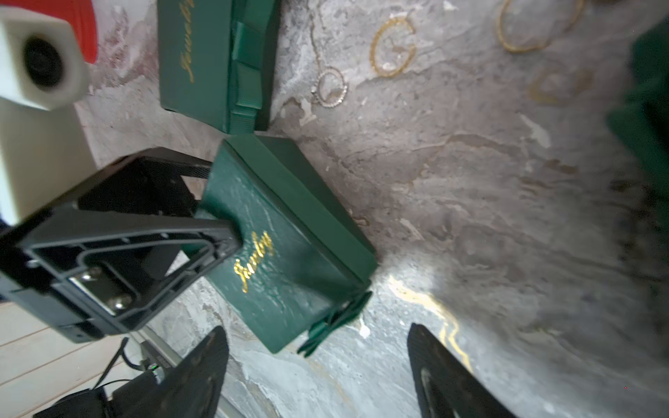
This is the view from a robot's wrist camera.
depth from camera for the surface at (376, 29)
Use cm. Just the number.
10.7
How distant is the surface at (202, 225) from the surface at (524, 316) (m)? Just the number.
0.142
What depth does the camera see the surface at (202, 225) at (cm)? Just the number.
11.4
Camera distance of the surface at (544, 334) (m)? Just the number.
0.088
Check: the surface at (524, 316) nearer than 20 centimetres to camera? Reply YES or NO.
YES
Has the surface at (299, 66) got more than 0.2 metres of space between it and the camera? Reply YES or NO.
NO
